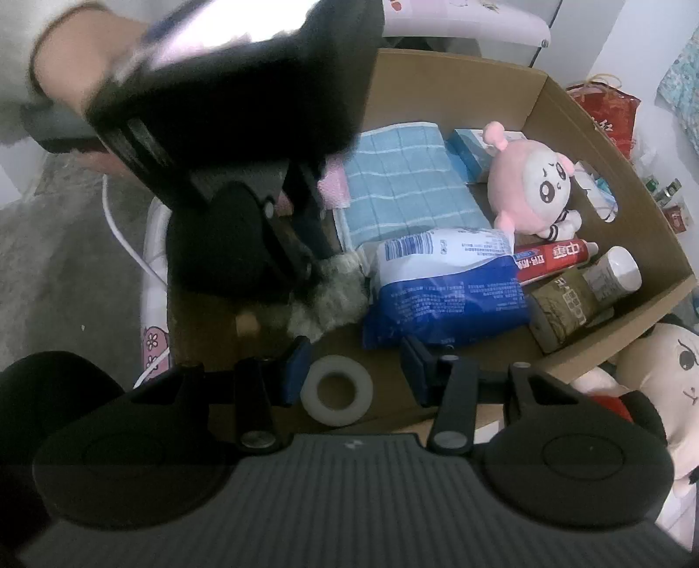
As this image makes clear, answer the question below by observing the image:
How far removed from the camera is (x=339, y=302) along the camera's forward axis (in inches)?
8.57

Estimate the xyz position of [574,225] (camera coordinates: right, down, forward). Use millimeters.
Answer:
(228, -46, 282)

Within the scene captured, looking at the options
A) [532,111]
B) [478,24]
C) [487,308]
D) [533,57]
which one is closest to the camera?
[487,308]

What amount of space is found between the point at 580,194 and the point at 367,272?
239 mm

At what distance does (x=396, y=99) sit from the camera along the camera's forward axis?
0.893ft

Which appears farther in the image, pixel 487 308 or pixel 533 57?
pixel 533 57

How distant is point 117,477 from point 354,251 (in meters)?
0.21

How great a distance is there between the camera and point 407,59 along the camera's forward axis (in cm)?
23.9

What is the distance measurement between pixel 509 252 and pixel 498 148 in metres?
0.10

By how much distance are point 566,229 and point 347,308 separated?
0.23 metres

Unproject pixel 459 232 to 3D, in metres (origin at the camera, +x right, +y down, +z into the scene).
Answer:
(0.075, -0.027, 0.226)

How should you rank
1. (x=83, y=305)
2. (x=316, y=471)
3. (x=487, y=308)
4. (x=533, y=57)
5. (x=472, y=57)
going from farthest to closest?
(x=533, y=57) → (x=83, y=305) → (x=472, y=57) → (x=487, y=308) → (x=316, y=471)

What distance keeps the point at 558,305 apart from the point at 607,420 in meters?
0.21

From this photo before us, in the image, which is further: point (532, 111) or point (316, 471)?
point (532, 111)

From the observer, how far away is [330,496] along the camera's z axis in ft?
0.14

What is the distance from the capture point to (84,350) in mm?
713

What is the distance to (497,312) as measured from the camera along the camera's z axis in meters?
0.21

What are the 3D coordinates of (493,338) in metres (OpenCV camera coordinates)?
(0.111, 0.055, 0.242)

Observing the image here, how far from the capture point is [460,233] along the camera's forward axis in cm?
22.4

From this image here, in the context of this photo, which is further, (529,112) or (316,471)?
(529,112)

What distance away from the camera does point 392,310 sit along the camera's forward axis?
0.21m

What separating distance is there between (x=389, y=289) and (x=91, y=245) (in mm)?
1157

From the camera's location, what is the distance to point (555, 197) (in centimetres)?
24.6
